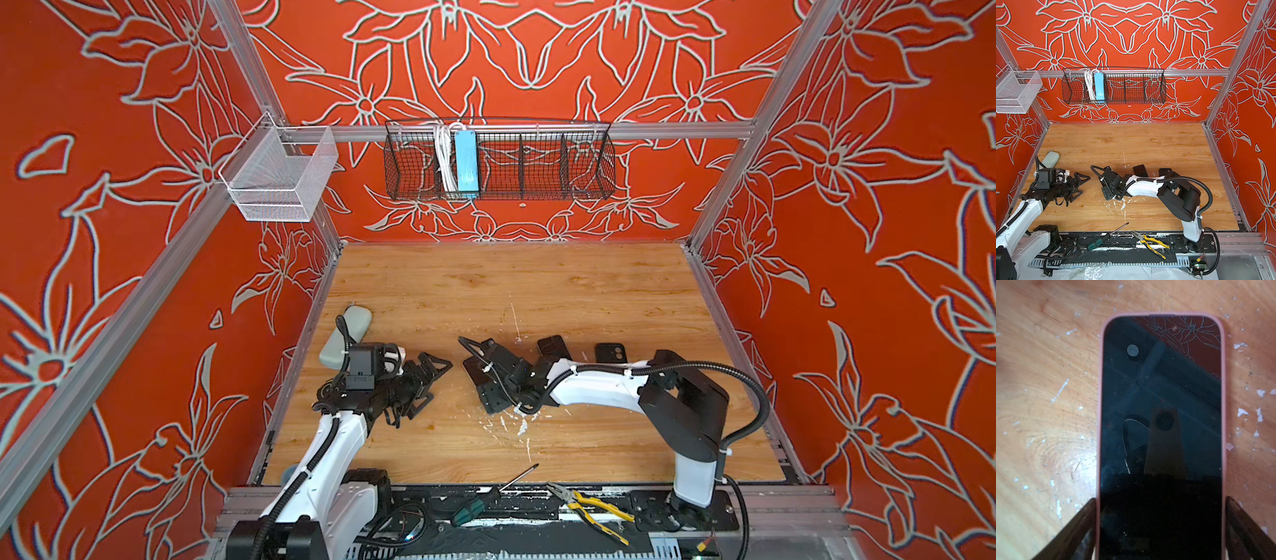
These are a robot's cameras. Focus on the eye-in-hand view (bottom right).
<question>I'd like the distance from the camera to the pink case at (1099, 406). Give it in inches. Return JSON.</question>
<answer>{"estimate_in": 4.2}</answer>
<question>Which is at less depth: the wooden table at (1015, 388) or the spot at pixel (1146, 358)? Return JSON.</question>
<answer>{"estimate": "spot at pixel (1146, 358)"}</answer>
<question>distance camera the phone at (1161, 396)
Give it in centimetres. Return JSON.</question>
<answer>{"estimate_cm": 9.8}</answer>
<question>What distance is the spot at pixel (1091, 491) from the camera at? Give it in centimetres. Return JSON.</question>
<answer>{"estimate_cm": 12.3}</answer>
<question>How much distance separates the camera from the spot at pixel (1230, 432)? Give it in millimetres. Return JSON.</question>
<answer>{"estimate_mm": 95}</answer>
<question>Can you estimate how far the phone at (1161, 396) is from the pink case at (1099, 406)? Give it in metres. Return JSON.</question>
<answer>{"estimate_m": 0.040}</answer>
